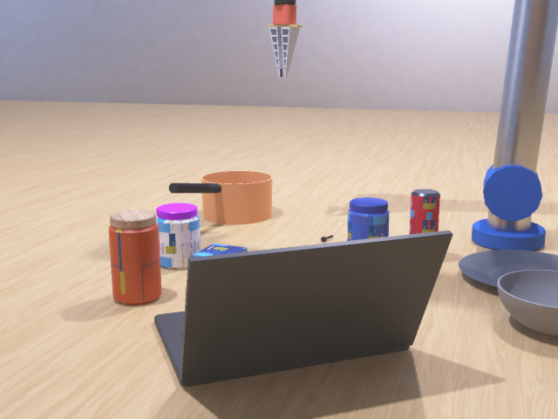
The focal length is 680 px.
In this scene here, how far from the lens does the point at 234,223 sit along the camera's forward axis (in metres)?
1.55

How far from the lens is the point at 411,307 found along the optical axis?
2.801ft

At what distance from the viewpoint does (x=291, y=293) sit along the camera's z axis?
0.77 m

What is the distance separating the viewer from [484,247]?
136.5 cm

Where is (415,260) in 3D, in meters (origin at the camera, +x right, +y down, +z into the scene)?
(0.162, 0.060, 0.800)

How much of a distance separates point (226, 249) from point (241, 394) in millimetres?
496

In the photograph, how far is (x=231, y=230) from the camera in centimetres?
150.5

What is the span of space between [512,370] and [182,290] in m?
0.54

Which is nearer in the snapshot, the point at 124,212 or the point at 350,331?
the point at 350,331

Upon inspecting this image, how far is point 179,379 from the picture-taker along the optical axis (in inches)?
32.27

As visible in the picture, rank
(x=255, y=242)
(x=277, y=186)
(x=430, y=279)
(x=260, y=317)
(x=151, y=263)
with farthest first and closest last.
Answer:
(x=277, y=186) → (x=255, y=242) → (x=151, y=263) → (x=430, y=279) → (x=260, y=317)

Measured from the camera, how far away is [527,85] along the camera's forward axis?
50.45 inches

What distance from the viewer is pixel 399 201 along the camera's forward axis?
177.5 cm

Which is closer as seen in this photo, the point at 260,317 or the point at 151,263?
the point at 260,317

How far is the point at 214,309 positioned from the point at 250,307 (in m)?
0.04

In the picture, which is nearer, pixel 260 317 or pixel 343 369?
pixel 260 317

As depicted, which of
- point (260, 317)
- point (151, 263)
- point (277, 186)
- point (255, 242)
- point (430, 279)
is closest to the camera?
point (260, 317)

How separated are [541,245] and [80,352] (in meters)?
0.92

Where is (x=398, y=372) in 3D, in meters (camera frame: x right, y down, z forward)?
(0.149, 0.204, 0.847)

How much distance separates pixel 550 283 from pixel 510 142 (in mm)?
367

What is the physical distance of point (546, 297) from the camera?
1.04m

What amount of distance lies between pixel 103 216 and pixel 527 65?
1.00 metres

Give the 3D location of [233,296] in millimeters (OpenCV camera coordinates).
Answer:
(-50, 95, 742)
